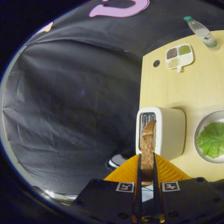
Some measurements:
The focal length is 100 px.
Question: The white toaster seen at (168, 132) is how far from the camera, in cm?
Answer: About 27.1 centimeters

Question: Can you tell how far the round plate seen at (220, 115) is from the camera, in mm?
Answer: About 183 millimeters

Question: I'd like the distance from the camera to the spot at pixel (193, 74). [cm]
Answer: About 29.9 centimeters

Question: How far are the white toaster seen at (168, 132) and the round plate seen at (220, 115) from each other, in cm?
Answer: About 19.7 centimeters

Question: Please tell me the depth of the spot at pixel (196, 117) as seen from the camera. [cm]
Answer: About 28.4 centimeters

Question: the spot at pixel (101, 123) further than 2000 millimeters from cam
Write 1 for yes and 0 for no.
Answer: 0

